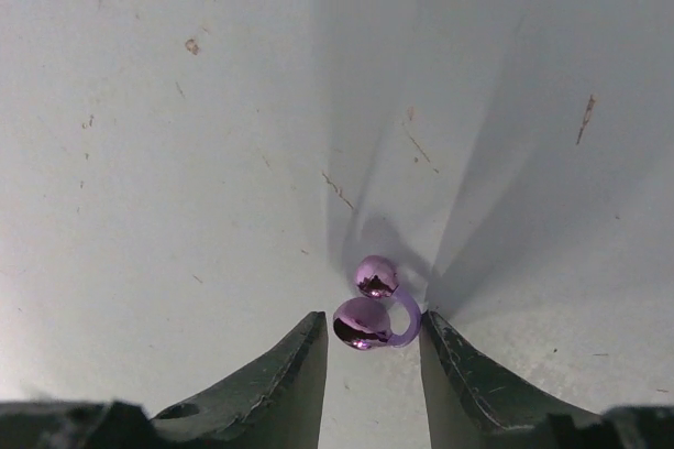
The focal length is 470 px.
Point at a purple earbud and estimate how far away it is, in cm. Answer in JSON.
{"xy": [360, 318], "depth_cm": 14.6}
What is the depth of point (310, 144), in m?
0.133
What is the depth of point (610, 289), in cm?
12.1
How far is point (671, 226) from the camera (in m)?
0.107
